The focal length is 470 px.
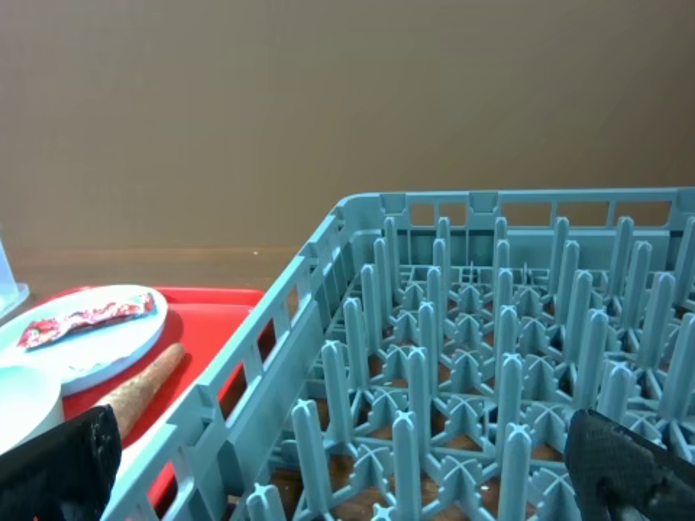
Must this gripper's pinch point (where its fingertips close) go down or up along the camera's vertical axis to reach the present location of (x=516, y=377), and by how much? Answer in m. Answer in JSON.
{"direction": "down", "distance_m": 0.031}

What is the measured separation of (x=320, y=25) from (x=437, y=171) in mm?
224

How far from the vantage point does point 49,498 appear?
0.074 meters

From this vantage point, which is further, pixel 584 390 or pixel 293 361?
pixel 293 361

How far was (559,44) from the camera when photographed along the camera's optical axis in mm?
513

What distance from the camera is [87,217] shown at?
71.7 cm

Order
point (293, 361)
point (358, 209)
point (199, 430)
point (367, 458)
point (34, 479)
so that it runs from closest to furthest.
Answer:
point (34, 479), point (199, 430), point (367, 458), point (293, 361), point (358, 209)

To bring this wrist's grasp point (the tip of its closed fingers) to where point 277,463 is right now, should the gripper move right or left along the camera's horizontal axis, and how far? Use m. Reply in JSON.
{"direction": "left", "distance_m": 0.046}

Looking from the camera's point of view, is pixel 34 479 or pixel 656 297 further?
pixel 656 297

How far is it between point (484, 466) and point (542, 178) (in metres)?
0.396

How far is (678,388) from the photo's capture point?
29.7cm

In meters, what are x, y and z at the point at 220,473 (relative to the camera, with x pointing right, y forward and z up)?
(-0.073, 0.271, -0.124)

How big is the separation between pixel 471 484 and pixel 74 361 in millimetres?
377

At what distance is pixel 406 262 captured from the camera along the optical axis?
51.9 cm

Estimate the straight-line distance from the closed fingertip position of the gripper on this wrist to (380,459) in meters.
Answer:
0.215

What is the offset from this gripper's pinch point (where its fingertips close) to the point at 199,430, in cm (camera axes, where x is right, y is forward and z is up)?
(-7.9, 15.7, -5.7)

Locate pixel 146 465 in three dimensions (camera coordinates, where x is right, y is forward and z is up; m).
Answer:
(-0.089, 0.206, -0.091)

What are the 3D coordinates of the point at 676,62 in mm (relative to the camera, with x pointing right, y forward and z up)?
(355, 503, 213)

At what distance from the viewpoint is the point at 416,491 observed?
246mm

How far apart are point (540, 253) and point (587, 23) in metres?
0.256

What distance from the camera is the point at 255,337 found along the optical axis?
30.6cm

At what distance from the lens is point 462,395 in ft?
1.130

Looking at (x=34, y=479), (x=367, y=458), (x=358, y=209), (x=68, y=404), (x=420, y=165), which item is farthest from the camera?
(x=420, y=165)

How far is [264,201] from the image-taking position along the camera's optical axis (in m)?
0.653

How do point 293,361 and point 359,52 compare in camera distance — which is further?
point 359,52

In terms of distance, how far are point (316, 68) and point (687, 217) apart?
1.397 feet

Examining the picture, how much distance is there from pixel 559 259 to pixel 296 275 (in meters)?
0.250
